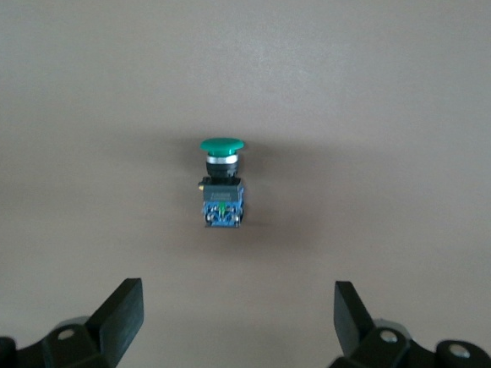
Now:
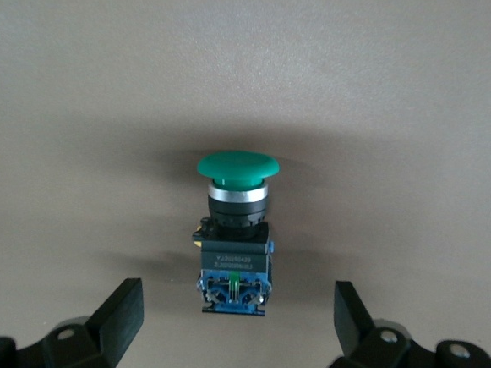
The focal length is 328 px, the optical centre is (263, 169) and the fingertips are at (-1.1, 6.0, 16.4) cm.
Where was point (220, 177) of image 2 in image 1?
[211, 149]
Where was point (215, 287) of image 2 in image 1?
[211, 212]
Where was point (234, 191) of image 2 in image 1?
[219, 157]
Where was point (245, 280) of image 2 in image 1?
[227, 207]
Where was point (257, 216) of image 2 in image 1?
[232, 171]
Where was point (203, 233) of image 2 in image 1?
[204, 182]
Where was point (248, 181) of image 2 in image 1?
[227, 151]
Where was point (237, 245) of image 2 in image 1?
[222, 187]
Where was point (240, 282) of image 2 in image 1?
[225, 208]
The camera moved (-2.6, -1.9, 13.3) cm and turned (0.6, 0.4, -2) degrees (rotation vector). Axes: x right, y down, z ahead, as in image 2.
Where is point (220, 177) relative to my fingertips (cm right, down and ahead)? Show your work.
Same point in image 1: (211, 149)
Lens distortion: small
Corrected for the turn = (211, 149) rotated by (-0.6, -0.4, 2) degrees = (209, 151)
Parallax in y = 151 - 177 = -26 px
Pixels from centre = 151 - 169 = -18 px
Depth = (focal length * move down - pixels from centre * move ahead) / parallax = (328 * (-1.9) - (-18) * 13.3) / (-26) = (-623.2 - (-239.4)) / (-26) = -383.8 / (-26) = 14.8 cm
Right of the camera = (x - centre x) * depth / focal length = (220 - 263) * 14.8 / 328 = -1.9 cm
Down from the camera = (y - centre y) * depth / focal length = (177 - 169) * 14.8 / 328 = 0.4 cm
From the fingertips = (right, down, depth) - fingertips = (-1.9, 0.4, 14.8) - (-1.1, 6.0, 16.4) = (-0.8, -5.6, -1.6) cm
Would the fingertips close on that exact spot? no
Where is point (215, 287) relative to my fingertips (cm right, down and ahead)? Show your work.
Same point in image 1: (211, 212)
Lens distortion: small
Corrected for the turn = (211, 212) rotated by (-0.6, -0.4, 2) degrees = (207, 214)
Parallax in y = 214 - 287 = -73 px
Pixels from centre = 214 - 169 = 45 px
Depth = (focal length * move down - pixels from centre * move ahead) / parallax = (328 * (-1.9) - 45 * 13.3) / (-73) = (-623.2 - 598.5) / (-73) = -1221.7 / (-73) = 16.7 cm
Right of the camera = (x - centre x) * depth / focal length = (215 - 263) * 16.7 / 328 = -2.4 cm
Down from the camera = (y - centre y) * depth / focal length = (287 - 169) * 16.7 / 328 = 6.0 cm
From the fingertips = (right, down, depth) - fingertips = (-2.4, 6.0, 16.7) - (-1.1, 6.0, 16.4) = (-1.3, 0.0, 0.3) cm
Would the fingertips close on that exact spot? yes
